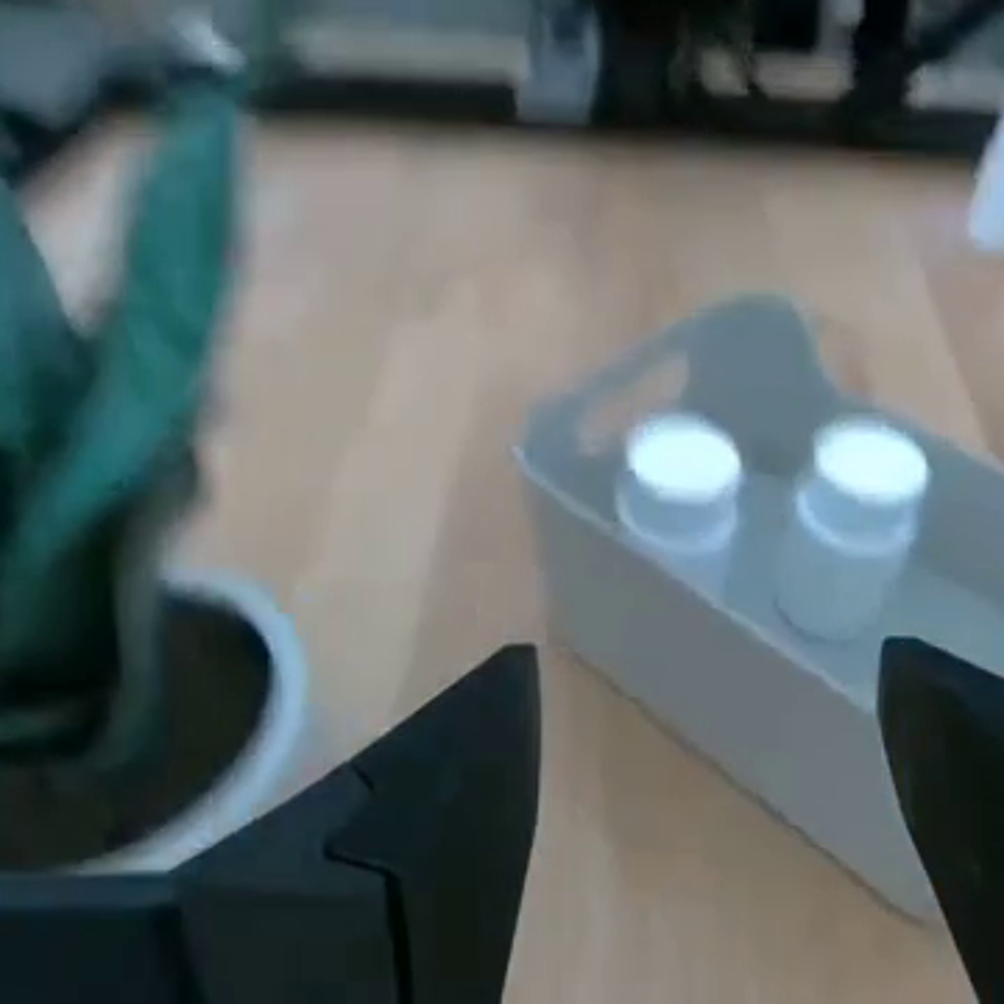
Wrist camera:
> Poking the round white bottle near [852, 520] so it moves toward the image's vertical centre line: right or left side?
Right
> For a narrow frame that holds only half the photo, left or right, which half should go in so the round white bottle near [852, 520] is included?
Right
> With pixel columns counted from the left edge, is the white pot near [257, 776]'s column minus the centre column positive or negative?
Negative
